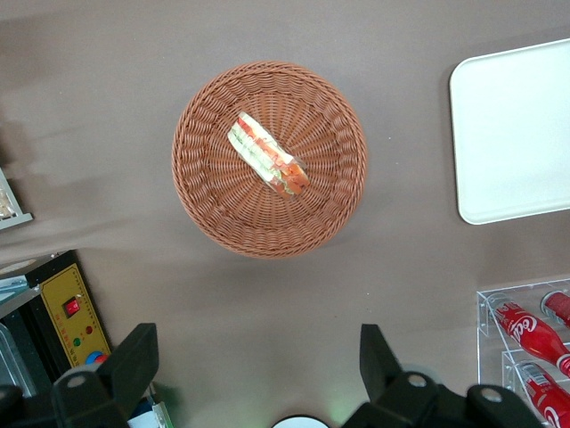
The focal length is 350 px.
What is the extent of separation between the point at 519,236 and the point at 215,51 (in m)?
0.595

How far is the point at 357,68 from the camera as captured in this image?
53.5 cm

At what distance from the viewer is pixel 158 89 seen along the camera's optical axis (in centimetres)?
54.6

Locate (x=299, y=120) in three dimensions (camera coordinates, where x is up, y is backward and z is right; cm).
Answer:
(15.4, -54.3, 1.9)

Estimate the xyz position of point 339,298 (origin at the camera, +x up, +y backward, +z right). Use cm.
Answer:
(-14.4, -62.8, 9.5)

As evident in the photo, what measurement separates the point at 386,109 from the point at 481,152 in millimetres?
172

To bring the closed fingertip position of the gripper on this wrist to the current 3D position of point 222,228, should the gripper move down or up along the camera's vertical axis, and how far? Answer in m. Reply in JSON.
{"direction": "up", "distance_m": 0.036}

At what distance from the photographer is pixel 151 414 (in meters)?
0.629

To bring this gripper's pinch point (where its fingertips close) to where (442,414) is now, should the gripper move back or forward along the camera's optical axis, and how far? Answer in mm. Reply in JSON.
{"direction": "back", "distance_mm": 66}

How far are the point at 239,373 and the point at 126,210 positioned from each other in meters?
0.370

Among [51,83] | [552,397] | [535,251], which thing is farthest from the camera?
[535,251]

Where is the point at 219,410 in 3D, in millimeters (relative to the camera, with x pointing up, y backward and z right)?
(-384, -689, -136)

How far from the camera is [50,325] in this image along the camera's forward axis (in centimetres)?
51.8

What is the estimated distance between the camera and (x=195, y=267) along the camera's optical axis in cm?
61.7

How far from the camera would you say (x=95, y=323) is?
61.8cm

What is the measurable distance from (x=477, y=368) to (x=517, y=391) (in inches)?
3.25

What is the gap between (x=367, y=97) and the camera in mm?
545

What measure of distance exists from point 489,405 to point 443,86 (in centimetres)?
55.1

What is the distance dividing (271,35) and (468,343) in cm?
64.4

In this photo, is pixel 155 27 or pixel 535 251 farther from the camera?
pixel 535 251

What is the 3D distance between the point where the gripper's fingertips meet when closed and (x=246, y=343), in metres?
0.526

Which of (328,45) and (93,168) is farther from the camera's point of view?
(93,168)

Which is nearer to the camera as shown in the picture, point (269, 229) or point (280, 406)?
point (269, 229)

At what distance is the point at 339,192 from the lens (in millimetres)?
552

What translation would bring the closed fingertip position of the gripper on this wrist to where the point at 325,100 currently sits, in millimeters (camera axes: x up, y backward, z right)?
(227, -346, 68)

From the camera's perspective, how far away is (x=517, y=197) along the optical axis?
578mm

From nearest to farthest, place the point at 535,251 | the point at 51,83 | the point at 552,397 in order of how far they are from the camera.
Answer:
the point at 552,397
the point at 51,83
the point at 535,251
